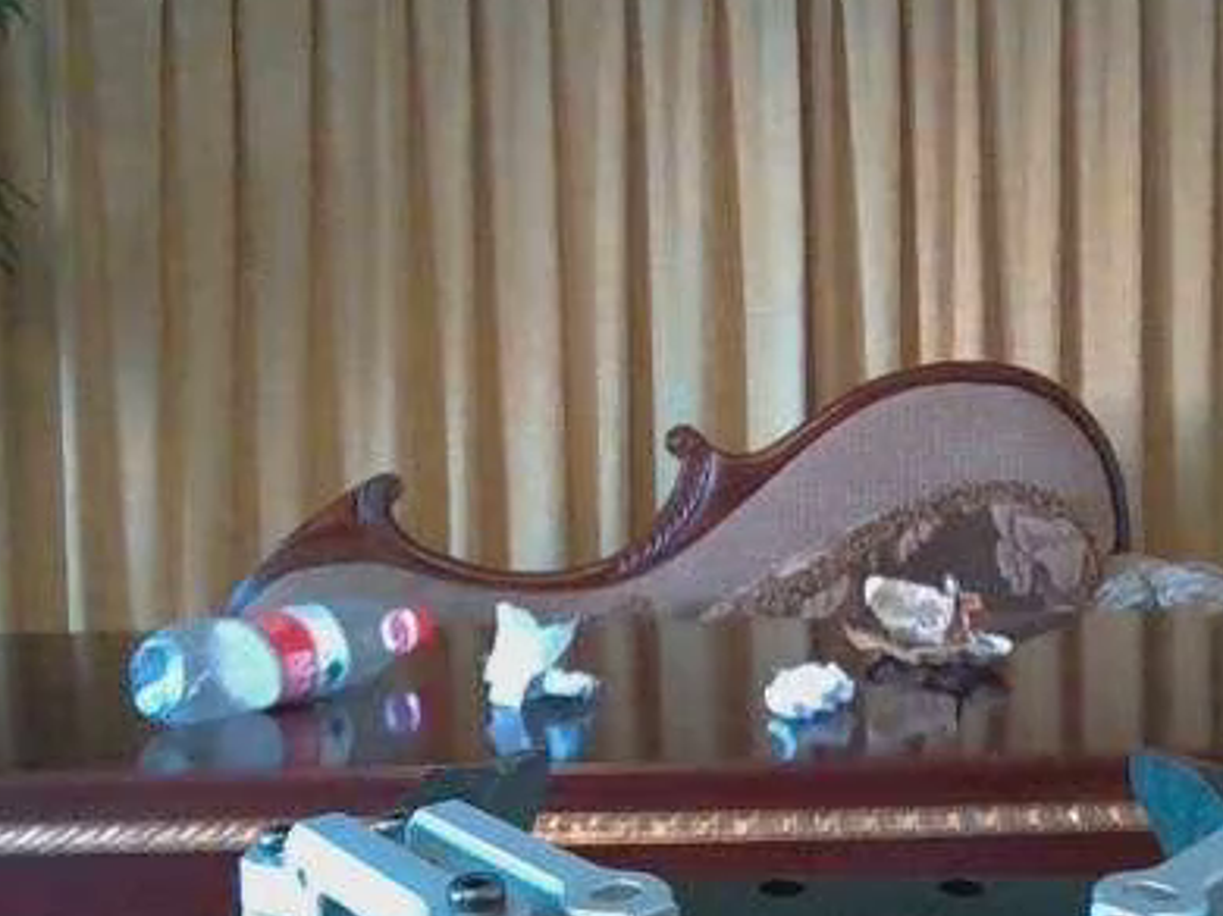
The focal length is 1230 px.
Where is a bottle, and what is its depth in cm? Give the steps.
Pixel: (221, 666)
Edges: (271, 609), (288, 701)
Size in the image = √((288 − 271)² + (701 − 609)²) = 94 px
Actual size ≈ 6.0 cm
Distance from the camera = focal length × actual size / size in the image = 1230 × 6.0 / 94 = 78.5 cm
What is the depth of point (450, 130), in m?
2.745
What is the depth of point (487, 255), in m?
2.760
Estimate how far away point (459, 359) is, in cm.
277.0
